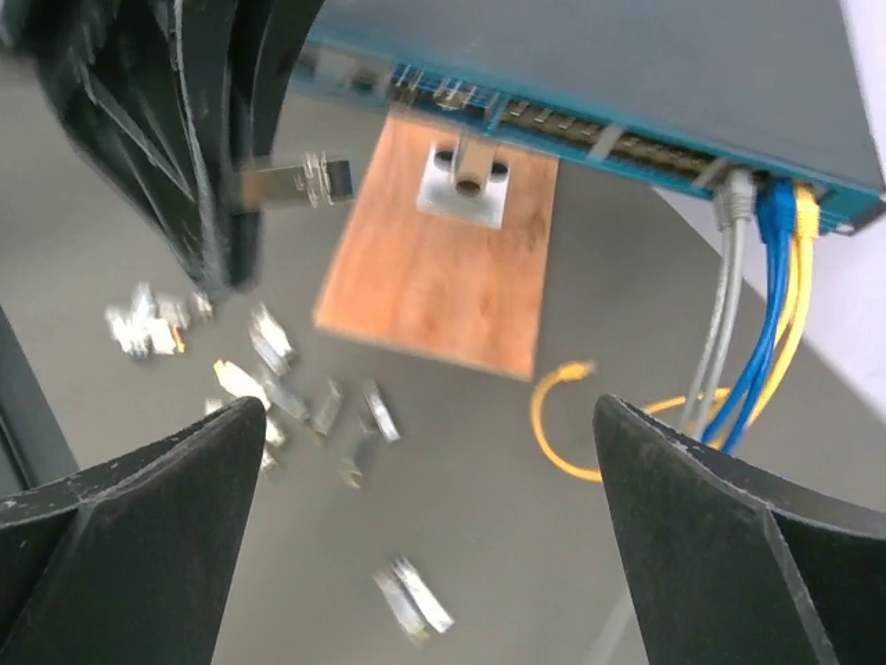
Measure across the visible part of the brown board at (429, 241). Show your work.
True size: about 22.1 cm
Opposite edges: (349, 221), (544, 271)
Size in the image = sqrt((544 - 349)^2 + (271 - 221)^2) = 201 px
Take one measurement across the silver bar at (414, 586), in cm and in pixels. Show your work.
True size: about 7.1 cm
Opposite edges: (393, 558), (448, 630)
Size in the image = sqrt((448 - 393)^2 + (630 - 558)^2) = 91 px
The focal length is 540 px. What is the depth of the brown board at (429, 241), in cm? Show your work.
Depth = focal length * true size / size in the image = 540 * 22.1 / 201 = 59.4 cm
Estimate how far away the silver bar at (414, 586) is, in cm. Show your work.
Depth = focal length * true size / size in the image = 540 * 7.1 / 91 = 42.1 cm
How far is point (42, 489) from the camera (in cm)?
8.6
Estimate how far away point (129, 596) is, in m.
0.08
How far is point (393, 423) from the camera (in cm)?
50.5
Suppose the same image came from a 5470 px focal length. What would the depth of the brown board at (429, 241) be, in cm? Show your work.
Depth = focal length * true size / size in the image = 5470 * 22.1 / 201 = 601.4 cm
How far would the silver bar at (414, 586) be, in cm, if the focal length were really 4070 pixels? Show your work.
Depth = focal length * true size / size in the image = 4070 * 7.1 / 91 = 317.5 cm
